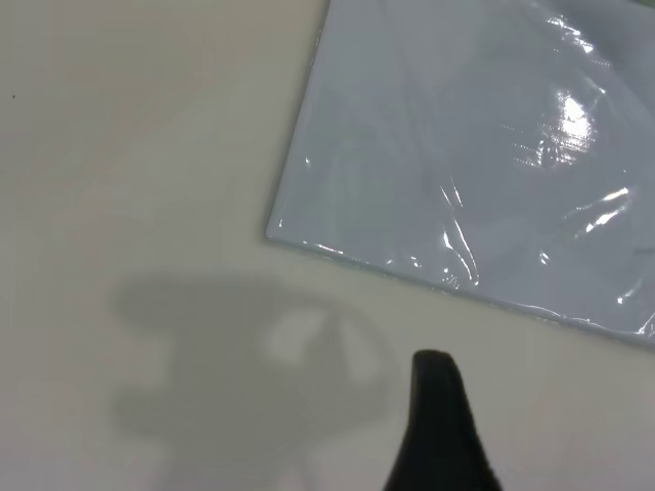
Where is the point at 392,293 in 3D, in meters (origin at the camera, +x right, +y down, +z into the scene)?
(0.037, 0.026, 0.398)

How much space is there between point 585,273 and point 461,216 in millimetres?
92

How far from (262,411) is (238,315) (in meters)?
0.059

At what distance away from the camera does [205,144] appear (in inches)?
15.35

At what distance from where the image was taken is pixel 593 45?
0.444 metres

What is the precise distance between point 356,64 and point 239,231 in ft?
0.439

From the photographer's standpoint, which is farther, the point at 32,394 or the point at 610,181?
the point at 610,181

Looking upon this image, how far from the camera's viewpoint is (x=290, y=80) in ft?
1.322

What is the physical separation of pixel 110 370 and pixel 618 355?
321 millimetres

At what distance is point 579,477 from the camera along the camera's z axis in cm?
40.3

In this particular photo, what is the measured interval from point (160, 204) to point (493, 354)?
230mm

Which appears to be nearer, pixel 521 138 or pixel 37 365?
pixel 37 365

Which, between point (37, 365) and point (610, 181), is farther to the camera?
point (610, 181)

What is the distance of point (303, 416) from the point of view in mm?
381

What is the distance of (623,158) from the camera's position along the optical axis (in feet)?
1.432

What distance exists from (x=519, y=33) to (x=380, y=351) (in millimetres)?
239

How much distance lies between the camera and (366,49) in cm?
41.3

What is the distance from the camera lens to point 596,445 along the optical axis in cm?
40.7

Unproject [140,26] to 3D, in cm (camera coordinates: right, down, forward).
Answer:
(-12.0, -14.1, 39.2)

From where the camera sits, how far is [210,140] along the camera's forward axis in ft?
1.281

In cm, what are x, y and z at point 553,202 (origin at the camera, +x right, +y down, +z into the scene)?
(14.6, -3.4, 42.2)
